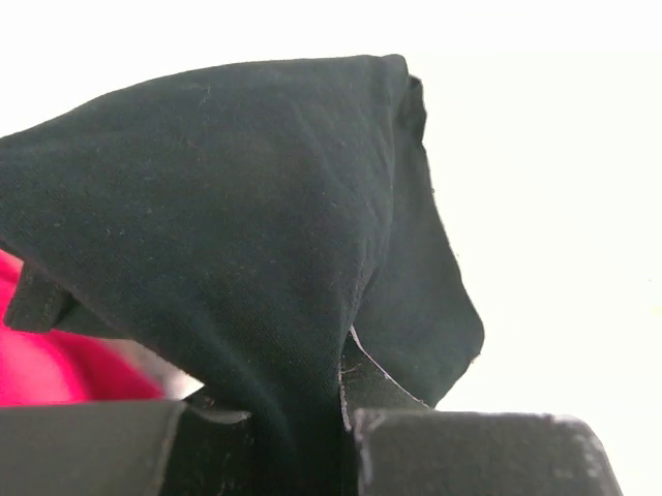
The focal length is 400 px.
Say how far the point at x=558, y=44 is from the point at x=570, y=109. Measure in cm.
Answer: roughly 5 cm
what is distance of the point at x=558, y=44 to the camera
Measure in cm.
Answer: roughly 34 cm
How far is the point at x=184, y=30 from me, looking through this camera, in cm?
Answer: roughly 27 cm
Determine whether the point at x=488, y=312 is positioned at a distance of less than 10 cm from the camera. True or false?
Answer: false
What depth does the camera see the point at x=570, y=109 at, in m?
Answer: roughly 0.34 m
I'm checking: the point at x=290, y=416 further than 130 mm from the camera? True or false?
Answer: false
